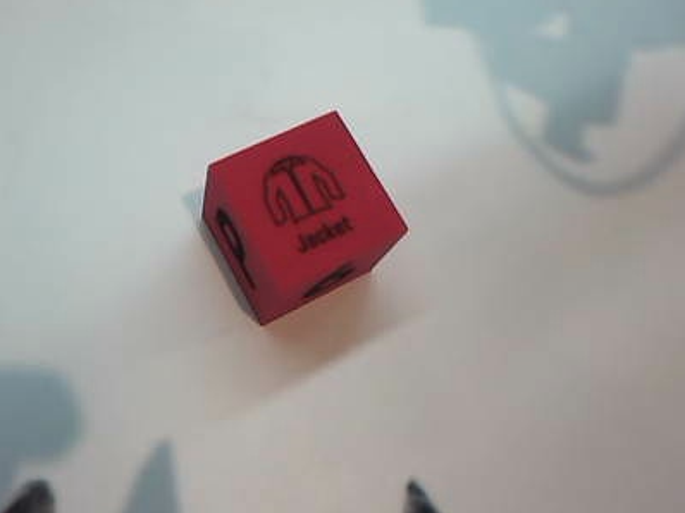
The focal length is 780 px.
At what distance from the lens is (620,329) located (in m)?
0.331

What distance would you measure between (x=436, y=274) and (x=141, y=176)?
0.410ft

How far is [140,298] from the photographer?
29.2 cm

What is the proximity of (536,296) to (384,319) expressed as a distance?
66 mm

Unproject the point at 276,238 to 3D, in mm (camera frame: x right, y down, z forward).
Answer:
(-22, -6, 256)

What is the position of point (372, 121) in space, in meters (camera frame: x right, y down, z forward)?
(0.013, -0.059, 0.336)

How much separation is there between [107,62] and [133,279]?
9.5 cm

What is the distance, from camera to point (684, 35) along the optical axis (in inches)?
15.24

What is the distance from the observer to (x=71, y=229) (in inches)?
11.58

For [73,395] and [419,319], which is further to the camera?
[419,319]

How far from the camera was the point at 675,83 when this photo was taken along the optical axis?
0.377 meters

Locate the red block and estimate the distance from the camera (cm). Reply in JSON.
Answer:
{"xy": [302, 217], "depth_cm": 26.0}

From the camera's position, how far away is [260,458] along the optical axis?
0.285m

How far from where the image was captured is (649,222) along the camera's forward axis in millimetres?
350

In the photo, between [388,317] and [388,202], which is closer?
[388,202]

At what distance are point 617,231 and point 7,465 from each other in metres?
0.258

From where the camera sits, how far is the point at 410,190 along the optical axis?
1.082ft

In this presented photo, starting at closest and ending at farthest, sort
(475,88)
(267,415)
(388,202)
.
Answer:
(388,202) < (267,415) < (475,88)
